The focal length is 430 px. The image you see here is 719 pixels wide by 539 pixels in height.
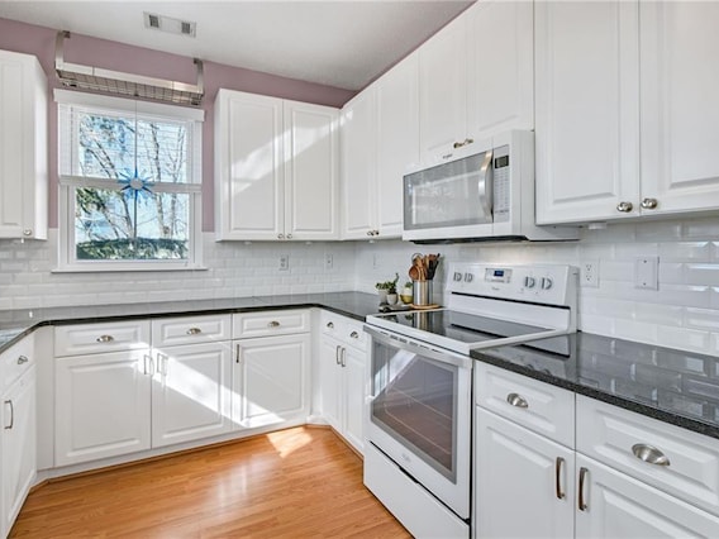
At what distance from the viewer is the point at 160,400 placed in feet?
8.32

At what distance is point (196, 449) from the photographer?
2705 millimetres

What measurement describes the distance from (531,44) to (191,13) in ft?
6.33

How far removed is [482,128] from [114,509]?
8.38 ft

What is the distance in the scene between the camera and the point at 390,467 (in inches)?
80.9

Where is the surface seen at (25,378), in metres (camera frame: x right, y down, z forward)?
(-1.62, 0.53, 2.06)

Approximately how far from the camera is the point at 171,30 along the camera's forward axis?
2.69m

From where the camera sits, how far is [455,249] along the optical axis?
2.64 metres

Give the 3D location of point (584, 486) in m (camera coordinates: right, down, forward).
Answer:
(0.64, 0.62, 1.23)

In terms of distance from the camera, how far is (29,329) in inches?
81.6

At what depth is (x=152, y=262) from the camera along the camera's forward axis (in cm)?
299

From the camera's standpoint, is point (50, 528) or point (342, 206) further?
point (342, 206)

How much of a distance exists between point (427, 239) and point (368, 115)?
113 cm

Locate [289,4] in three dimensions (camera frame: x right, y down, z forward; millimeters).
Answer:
(-401, -1510, 2440)

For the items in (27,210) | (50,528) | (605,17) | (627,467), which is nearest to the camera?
(627,467)

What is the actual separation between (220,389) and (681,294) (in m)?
2.42

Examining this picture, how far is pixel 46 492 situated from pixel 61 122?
221cm

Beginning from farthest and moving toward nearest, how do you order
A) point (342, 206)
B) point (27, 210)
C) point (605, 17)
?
point (342, 206)
point (27, 210)
point (605, 17)

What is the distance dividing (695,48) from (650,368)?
0.94 m

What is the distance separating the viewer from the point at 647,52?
1.35m

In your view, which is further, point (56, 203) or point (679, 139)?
point (56, 203)

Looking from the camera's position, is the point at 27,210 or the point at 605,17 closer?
the point at 605,17

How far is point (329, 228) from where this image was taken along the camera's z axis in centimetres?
326
